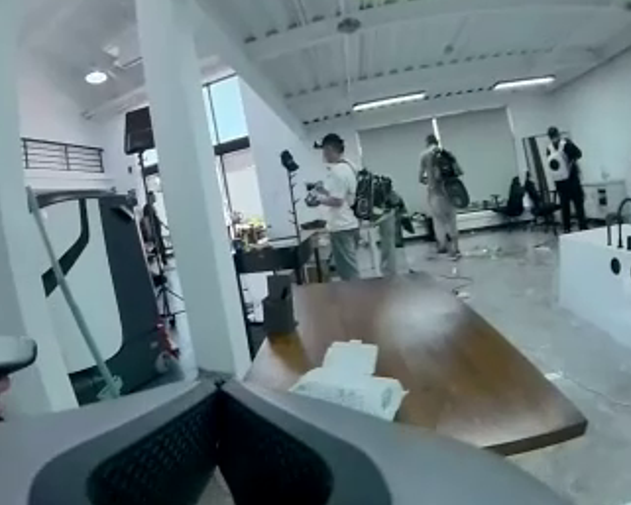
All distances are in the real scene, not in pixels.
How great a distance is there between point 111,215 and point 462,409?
1.47 metres

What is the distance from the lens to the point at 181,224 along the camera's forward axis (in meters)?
1.33

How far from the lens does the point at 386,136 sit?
16.066 ft

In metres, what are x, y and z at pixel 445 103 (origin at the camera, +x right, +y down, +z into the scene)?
(2.172, -2.302, 4.527)

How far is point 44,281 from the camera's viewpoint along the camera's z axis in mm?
844

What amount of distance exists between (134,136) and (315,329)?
190.5cm

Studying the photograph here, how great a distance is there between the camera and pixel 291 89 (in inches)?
166.22

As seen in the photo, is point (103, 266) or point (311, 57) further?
point (311, 57)

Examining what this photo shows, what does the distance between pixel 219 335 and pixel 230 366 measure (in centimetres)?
18.2

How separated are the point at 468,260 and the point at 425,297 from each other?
3396mm

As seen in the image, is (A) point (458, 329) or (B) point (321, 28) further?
(B) point (321, 28)

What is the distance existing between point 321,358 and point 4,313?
90.6 cm

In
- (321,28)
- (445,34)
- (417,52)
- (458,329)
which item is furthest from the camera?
(417,52)

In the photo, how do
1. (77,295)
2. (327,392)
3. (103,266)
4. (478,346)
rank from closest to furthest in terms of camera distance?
(327,392) < (478,346) < (77,295) < (103,266)

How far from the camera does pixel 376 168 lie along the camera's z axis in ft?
16.37

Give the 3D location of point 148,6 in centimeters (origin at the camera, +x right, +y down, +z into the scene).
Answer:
(-81.2, -136.7, 114.0)

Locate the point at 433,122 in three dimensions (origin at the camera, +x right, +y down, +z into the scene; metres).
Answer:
(1.998, -2.047, 4.716)

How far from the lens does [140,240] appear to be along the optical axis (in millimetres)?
1362

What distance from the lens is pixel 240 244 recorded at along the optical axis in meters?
1.96

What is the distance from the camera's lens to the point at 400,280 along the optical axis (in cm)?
124.5

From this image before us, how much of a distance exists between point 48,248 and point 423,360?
106.0 centimetres

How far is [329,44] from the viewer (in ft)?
10.04

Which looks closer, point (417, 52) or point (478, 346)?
point (478, 346)
